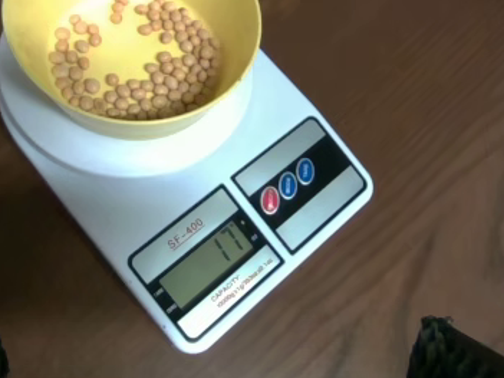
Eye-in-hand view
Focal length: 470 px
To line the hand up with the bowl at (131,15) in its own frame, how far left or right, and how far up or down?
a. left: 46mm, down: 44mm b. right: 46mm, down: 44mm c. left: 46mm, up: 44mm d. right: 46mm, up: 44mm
c.

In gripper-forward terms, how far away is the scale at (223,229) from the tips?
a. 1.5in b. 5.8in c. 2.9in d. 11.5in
b.

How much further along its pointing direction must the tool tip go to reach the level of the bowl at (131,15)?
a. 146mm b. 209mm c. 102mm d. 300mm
b.

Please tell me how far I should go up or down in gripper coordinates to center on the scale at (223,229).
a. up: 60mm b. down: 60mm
b.

